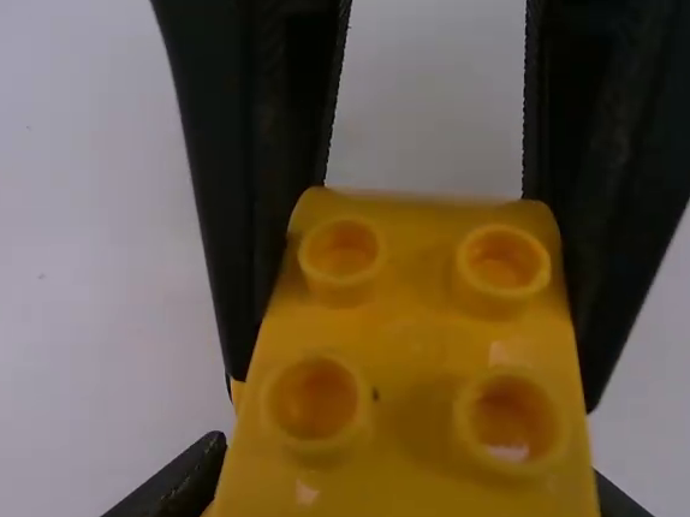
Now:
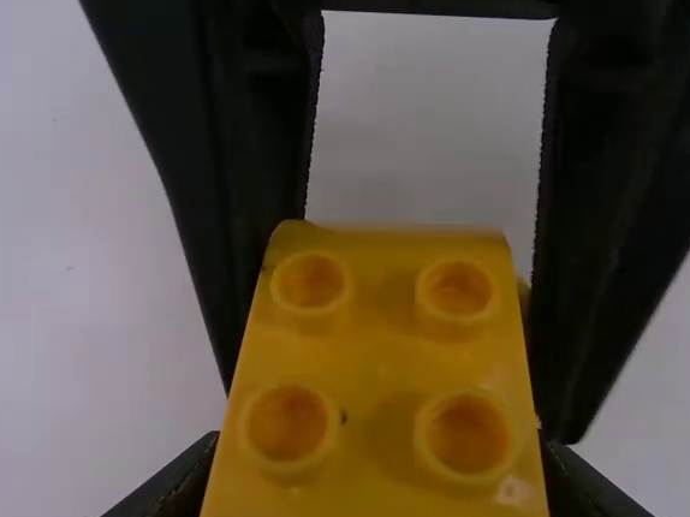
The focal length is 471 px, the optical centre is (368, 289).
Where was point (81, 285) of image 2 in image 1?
[56, 291]
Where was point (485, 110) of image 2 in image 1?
[461, 109]
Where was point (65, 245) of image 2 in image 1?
[41, 251]
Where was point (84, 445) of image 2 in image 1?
[59, 451]
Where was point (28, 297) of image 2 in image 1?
[2, 304]
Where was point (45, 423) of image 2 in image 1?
[19, 430]
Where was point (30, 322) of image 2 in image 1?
[5, 329]
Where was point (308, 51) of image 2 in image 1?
moved
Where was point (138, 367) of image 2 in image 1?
[115, 371]
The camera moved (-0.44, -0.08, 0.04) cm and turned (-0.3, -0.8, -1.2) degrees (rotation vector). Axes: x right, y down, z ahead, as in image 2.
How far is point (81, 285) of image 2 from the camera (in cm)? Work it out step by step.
Same point in image 1: (56, 291)
Lens distortion: small
With the camera's turn undone = (56, 291) rotated by (0.3, 0.8, 1.2) degrees = (65, 282)
Parallax in x = 65 - 81 = -16 px
Pixels from centre = 65 - 368 = -303 px
Depth = (focal length * move right - pixels from centre * move ahead) / parallax = (471 * (-0.44) - (-303) * 0.04) / (-16) = (-207.24 - (-12.12)) / (-16) = -195.12 / (-16) = 12.2 cm
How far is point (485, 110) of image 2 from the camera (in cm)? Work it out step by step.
Same point in image 1: (461, 109)
Lens distortion: small
With the camera's turn undone = (461, 109) rotated by (0.3, 0.8, 1.2) degrees = (472, 108)
Parallax in x = 472 - 485 = -13 px
Pixels from centre = 472 - 368 = 104 px
Depth = (focal length * move right - pixels from centre * move ahead) / parallax = (471 * (-0.44) - 104 * 0.04) / (-13) = (-207.24 - 4.16) / (-13) = -211.4 / (-13) = 16.3 cm
